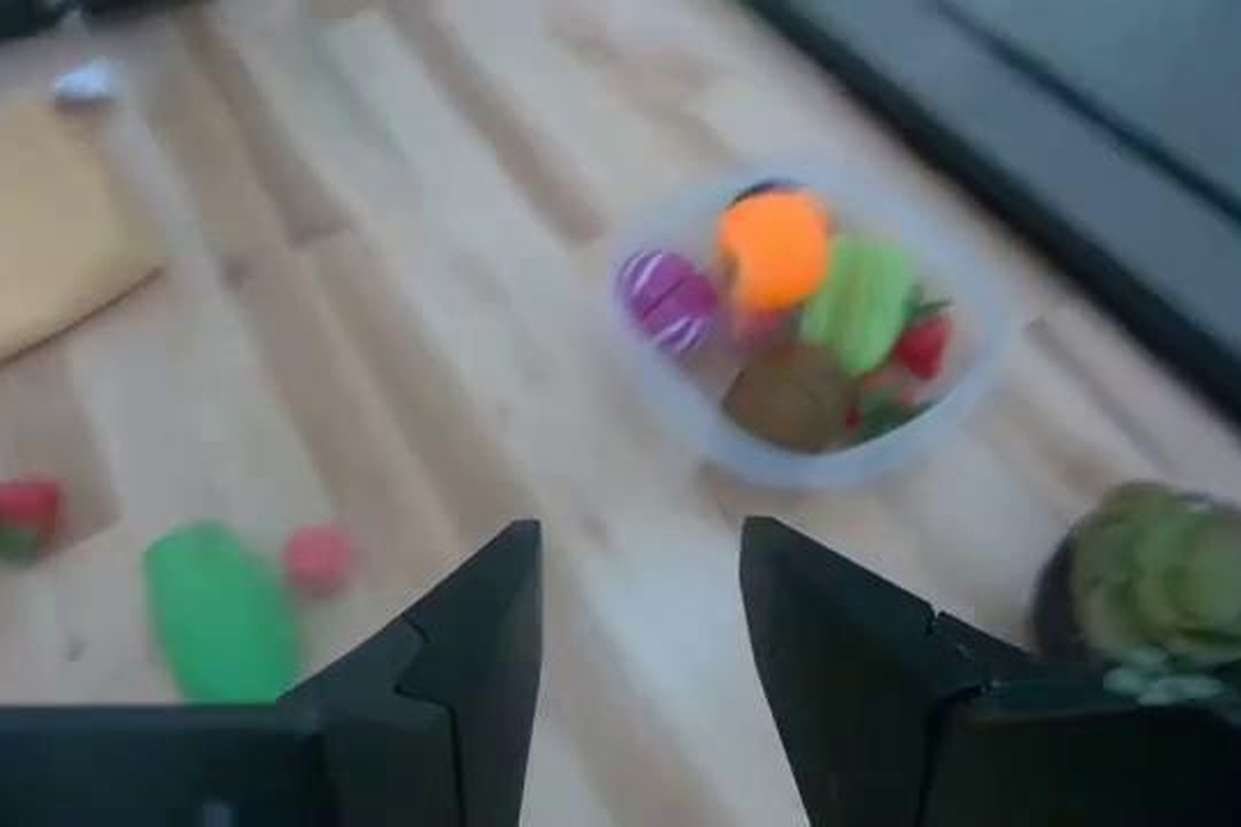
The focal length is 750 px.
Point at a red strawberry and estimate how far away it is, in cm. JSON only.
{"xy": [14, 506], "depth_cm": 32.6}
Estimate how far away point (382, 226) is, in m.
0.44
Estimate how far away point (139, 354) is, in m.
0.40
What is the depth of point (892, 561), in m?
0.34
